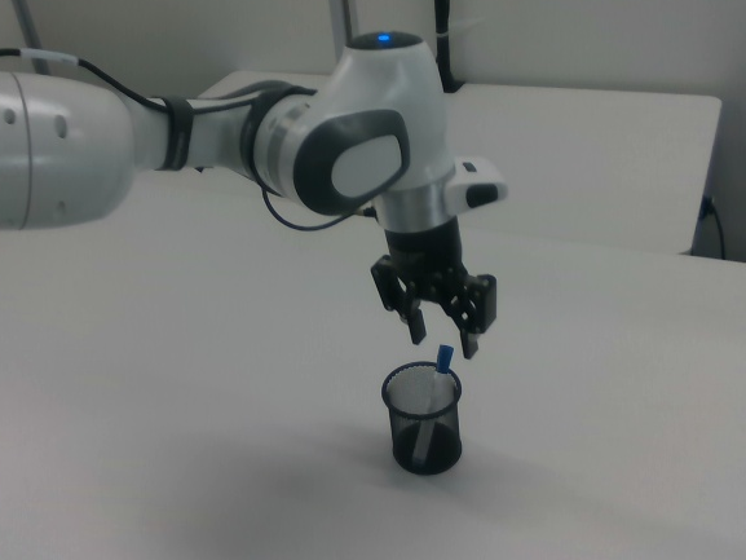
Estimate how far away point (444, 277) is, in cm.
79.6
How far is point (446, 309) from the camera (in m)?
0.811
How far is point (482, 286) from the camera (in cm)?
77.7
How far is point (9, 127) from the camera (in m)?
0.504
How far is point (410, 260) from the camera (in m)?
0.774
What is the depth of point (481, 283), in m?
0.781
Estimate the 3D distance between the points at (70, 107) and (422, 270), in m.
0.382
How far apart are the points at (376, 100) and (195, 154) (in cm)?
17.1
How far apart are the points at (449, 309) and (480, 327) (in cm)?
3.6
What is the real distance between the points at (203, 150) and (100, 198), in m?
0.178
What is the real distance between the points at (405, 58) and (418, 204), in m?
0.137
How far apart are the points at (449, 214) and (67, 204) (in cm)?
36.1
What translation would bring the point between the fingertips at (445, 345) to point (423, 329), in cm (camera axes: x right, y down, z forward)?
-2.2, -1.7, 1.8
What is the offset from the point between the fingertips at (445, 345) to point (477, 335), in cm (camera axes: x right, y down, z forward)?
2.9, -1.6, -3.8
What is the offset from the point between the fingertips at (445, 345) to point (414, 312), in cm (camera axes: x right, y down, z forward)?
-3.5, -3.7, -0.2
